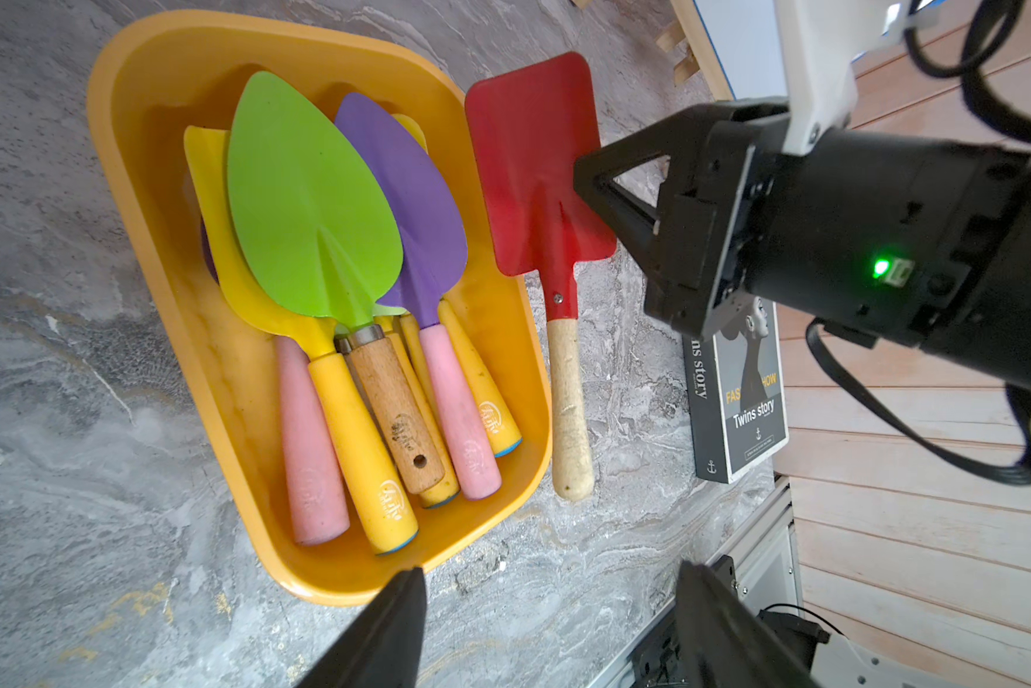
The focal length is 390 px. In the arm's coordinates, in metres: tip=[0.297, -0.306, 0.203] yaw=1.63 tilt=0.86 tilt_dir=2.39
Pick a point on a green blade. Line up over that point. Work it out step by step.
Green blade: pixel (313, 219)
Where the gripper would land: (378, 482)
Offset right in the picture: about -0.034 m
Offset up in the picture: about 0.115 m
Picture right, in the arm's axes = (cos(yaw), sin(yaw)) = (cos(1.63), sin(1.63)) = (-0.059, 0.998)
Picture up, in the arm's axes = (-sin(yaw), cos(yaw)) = (-0.998, -0.059)
Move = offset right * picture right + offset up * picture up = -0.034 * (-0.059, 0.998) + 0.115 * (-0.998, -0.059) = (-0.113, -0.041) m
New position = tip + move = (0.297, -0.306) + (-0.113, -0.041) = (0.184, -0.347) m
Distance to move = sqrt((-0.113)^2 + (-0.041)^2) = 0.120 m
Lined up before moving (within 0.02 m)? 0.120 >= 0.02, so no
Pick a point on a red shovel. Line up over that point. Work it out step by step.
Red shovel: pixel (532, 109)
Where the gripper would land: (378, 482)
Offset right in the picture: about 0.040 m
Offset up in the picture: about 0.162 m
Picture right, in the arm's axes = (cos(yaw), sin(yaw)) = (cos(1.63), sin(1.63)) = (-0.059, 0.998)
Picture up, in the arm's axes = (-sin(yaw), cos(yaw)) = (-0.998, -0.059)
Move = offset right * picture right + offset up * picture up = 0.040 * (-0.059, 0.998) + 0.162 * (-0.998, -0.059) = (-0.164, 0.030) m
New position = tip + move = (0.297, -0.306) + (-0.164, 0.030) = (0.133, -0.276) m
Distance to move = sqrt((-0.164)^2 + 0.030^2) = 0.167 m
Lined up before moving (within 0.02 m)? 0.167 >= 0.02, so no
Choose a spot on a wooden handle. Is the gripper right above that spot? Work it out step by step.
Wooden handle: pixel (571, 439)
Where the gripper would land: (378, 482)
Offset right in the picture: about 0.061 m
Offset up in the picture: about 0.021 m
Picture right, in the arm's axes = (cos(yaw), sin(yaw)) = (cos(1.63), sin(1.63)) = (-0.059, 0.998)
Picture up, in the arm's axes = (-sin(yaw), cos(yaw)) = (-0.998, -0.059)
Move = offset right * picture right + offset up * picture up = 0.061 * (-0.059, 0.998) + 0.021 * (-0.998, -0.059) = (-0.025, 0.060) m
New position = tip + move = (0.297, -0.306) + (-0.025, 0.060) = (0.272, -0.246) m
Distance to move = sqrt((-0.025)^2 + 0.060^2) = 0.065 m
Lined up (within 0.02 m)? 0.065 >= 0.02, so no
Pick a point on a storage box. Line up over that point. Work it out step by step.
Storage box: pixel (173, 70)
Where the gripper would land: (378, 482)
Offset right in the picture: about -0.083 m
Offset up in the picture: about 0.158 m
Picture right, in the arm's axes = (cos(yaw), sin(yaw)) = (cos(1.63), sin(1.63)) = (-0.059, 0.998)
Picture up, in the arm's axes = (-sin(yaw), cos(yaw)) = (-0.998, -0.059)
Move = offset right * picture right + offset up * picture up = -0.083 * (-0.059, 0.998) + 0.158 * (-0.998, -0.059) = (-0.153, -0.092) m
New position = tip + move = (0.297, -0.306) + (-0.153, -0.092) = (0.144, -0.398) m
Distance to move = sqrt((-0.153)^2 + (-0.092)^2) = 0.179 m
Lined up before moving (within 0.02 m)? 0.179 >= 0.02, so no
